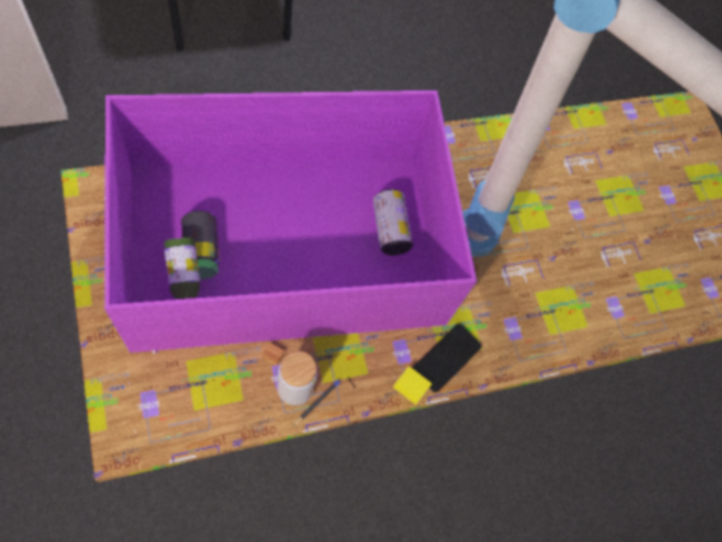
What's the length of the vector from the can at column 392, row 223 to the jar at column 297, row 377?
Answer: about 1.3 feet
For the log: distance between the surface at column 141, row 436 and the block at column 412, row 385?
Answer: about 1.6 feet
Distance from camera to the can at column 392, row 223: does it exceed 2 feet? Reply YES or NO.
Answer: YES
